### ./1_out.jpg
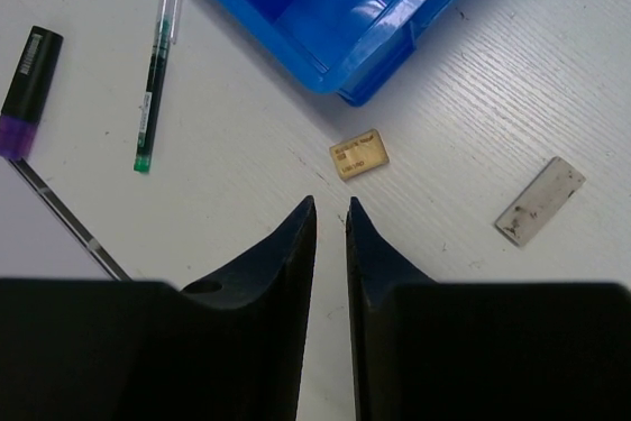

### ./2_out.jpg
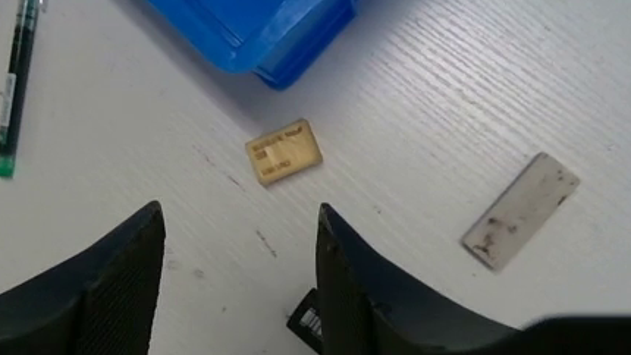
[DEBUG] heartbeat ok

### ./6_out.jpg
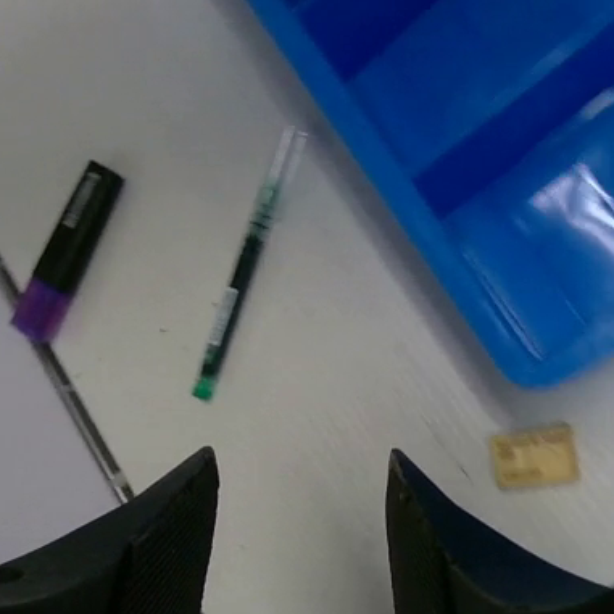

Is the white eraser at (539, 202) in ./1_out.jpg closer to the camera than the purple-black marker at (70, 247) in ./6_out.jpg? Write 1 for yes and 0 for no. 1
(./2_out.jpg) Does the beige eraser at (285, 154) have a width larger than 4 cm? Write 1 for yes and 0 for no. 0
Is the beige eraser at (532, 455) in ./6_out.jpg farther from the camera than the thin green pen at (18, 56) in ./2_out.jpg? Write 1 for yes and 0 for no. 0
